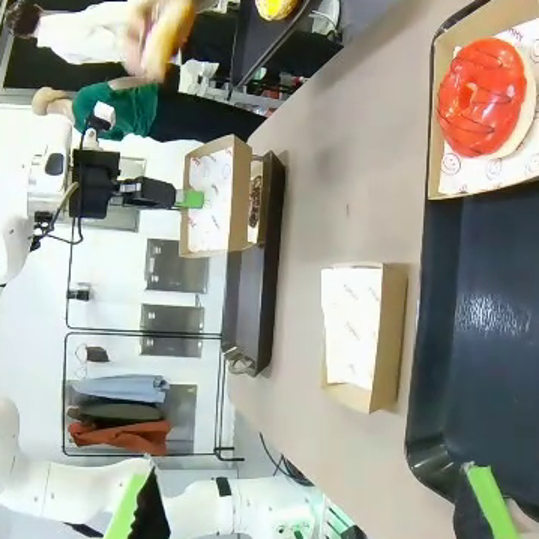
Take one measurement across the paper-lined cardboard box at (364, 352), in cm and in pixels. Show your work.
Actual size: about 14.9 cm
Edges: (364, 263), (364, 412)
Size in the image = 412 - 263 = 149 px
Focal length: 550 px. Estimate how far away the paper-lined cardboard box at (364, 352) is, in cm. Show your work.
Distance = focal length * actual size / size in the image = 550 * 14.9 / 149 = 55.0 cm
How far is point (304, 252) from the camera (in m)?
0.766
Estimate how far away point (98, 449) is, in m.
3.783
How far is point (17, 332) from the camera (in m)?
3.559
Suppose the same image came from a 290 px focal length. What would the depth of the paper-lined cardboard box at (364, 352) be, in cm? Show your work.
Distance = focal length * actual size / size in the image = 290 * 14.9 / 149 = 29.0 cm
